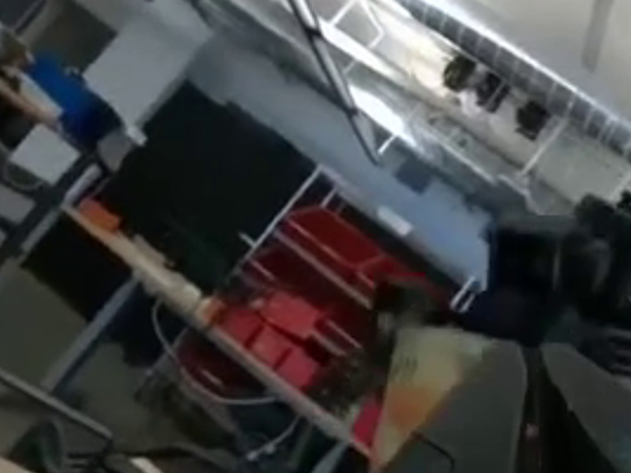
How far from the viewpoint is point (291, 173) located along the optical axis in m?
4.266

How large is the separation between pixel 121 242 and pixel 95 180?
2.408 ft

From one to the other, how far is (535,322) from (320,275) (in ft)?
11.363

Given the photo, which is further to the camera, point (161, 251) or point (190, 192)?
point (190, 192)

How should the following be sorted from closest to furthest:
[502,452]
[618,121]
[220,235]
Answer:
[502,452] < [618,121] < [220,235]

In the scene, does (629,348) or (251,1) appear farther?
(251,1)

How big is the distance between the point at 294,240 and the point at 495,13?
1552 millimetres

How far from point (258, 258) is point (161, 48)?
5.909 ft

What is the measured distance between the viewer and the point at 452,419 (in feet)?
0.250

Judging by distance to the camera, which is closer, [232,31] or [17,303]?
[17,303]

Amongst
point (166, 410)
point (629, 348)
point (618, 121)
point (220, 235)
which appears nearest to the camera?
point (629, 348)

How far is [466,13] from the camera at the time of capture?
3774 mm

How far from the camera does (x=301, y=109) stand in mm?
4889

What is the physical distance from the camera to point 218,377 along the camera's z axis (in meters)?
3.601

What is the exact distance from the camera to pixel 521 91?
4052 mm

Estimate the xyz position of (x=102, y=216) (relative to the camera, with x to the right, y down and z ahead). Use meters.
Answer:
(-0.912, -0.086, 3.622)

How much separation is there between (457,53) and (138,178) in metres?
1.855

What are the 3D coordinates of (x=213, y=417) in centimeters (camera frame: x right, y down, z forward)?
(-44.1, 81.8, 359.7)

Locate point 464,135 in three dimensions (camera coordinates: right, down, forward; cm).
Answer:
(89.8, -60.6, 455.4)

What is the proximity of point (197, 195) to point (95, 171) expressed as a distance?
0.492 meters

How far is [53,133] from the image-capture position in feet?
13.505

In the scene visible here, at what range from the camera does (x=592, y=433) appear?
72 mm

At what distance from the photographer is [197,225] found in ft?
13.421
